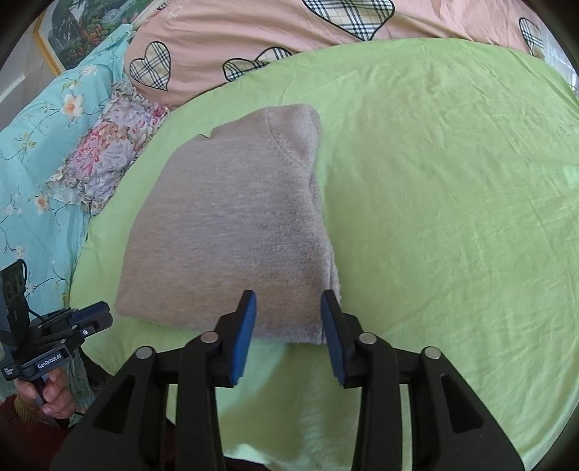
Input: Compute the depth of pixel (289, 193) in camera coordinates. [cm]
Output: 16.3 centimetres.
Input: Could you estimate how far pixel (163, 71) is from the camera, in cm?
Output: Approximately 44.7 centimetres.
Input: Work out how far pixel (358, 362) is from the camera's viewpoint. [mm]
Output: It's 68 millimetres away.
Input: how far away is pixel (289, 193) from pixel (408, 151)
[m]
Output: Looks like 0.130 metres.
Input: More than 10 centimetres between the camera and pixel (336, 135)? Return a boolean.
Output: true
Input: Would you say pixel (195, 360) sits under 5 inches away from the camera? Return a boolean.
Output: true
